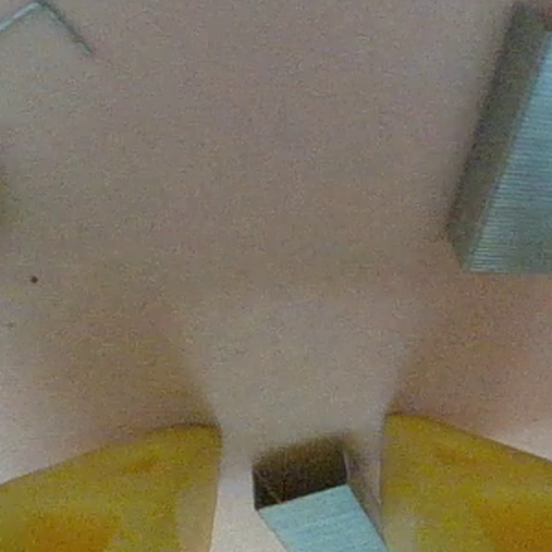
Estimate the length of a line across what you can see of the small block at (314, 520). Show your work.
Real size ≈ 1.3 cm
Edge pixels: (273, 533), (367, 505)
Size in the image = sqrt((367 - 273)^2 + (533 - 505)^2) = 98 px
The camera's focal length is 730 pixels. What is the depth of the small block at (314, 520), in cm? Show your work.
Distance from the camera = focal length * real size / size in the image = 730 * 1.3 / 98 = 9.7 cm
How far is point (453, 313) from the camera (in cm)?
7.7
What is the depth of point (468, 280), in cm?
7.4
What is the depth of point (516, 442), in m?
0.09
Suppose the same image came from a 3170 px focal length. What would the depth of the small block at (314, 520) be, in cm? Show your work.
Distance from the camera = focal length * real size / size in the image = 3170 * 1.3 / 98 = 42.1 cm
